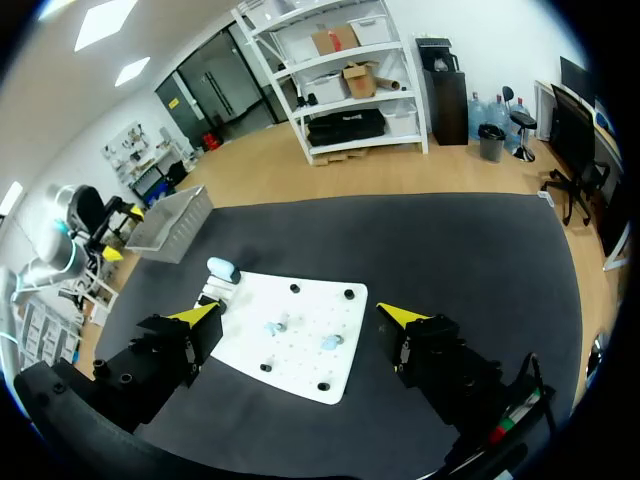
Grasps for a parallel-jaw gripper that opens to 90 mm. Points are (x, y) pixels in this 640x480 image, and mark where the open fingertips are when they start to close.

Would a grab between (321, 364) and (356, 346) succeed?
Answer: No

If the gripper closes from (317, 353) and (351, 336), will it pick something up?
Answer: Yes

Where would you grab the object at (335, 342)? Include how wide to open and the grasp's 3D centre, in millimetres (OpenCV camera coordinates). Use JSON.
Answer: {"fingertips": [[323, 335], [345, 352]], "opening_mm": 37, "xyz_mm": [33, 131, 226]}

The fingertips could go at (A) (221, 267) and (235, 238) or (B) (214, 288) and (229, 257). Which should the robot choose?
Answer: B

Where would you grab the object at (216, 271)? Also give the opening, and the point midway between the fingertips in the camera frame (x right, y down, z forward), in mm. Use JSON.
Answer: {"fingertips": [[213, 283], [240, 262]], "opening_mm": 64, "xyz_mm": [-137, 69, 346]}

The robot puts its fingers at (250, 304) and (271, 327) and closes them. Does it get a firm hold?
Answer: No

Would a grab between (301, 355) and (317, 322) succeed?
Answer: No

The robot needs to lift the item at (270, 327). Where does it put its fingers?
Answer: [[262, 330], [295, 331]]

